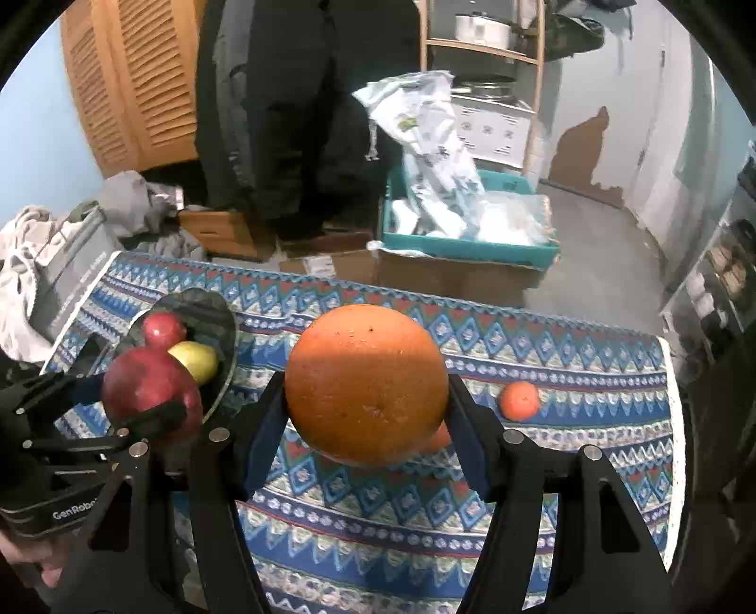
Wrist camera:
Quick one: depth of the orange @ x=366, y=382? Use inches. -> ~3.5 inches
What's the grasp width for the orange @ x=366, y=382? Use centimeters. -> ~5.9 centimeters
